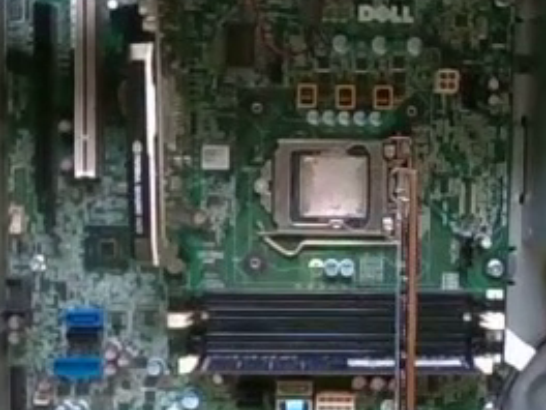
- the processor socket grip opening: 5 cm
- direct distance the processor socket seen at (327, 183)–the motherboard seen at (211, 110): 7 cm
